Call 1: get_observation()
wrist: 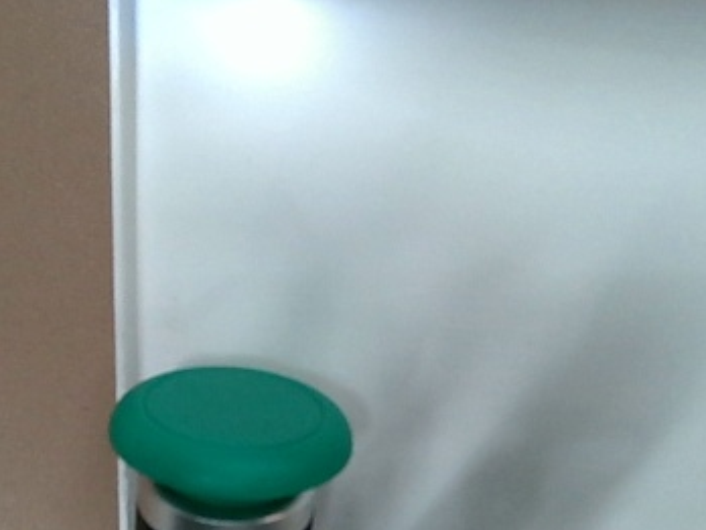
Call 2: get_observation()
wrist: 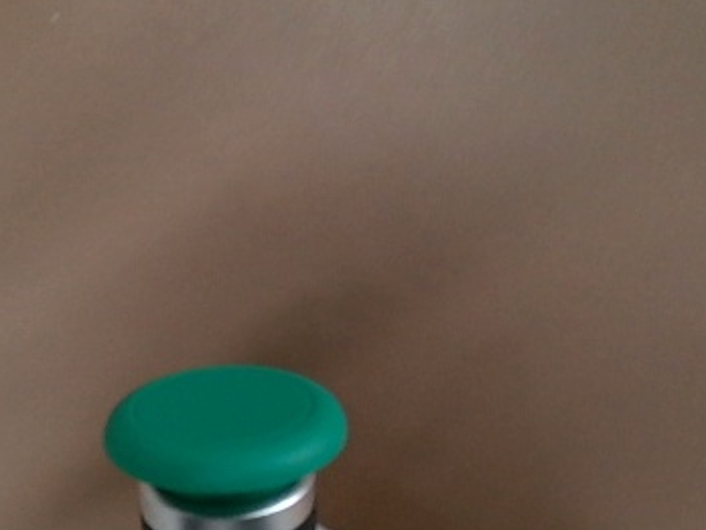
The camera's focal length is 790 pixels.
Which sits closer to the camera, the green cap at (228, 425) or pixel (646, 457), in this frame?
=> green cap at (228, 425)
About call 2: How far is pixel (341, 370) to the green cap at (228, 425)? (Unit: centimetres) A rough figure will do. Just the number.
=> 22
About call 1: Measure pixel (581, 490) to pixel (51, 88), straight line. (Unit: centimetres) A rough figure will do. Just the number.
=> 18
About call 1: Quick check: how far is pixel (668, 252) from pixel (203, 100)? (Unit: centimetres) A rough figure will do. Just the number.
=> 12
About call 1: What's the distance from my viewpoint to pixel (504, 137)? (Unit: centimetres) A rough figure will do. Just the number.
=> 20
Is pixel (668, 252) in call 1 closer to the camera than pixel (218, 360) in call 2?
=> yes
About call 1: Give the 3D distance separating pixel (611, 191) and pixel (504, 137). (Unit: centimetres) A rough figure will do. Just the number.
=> 3
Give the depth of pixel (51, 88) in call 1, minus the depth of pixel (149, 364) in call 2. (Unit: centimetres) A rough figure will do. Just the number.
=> -13
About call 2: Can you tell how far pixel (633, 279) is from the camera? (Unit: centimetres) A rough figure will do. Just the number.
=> 34
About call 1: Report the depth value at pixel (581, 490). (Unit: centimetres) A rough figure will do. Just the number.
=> 21
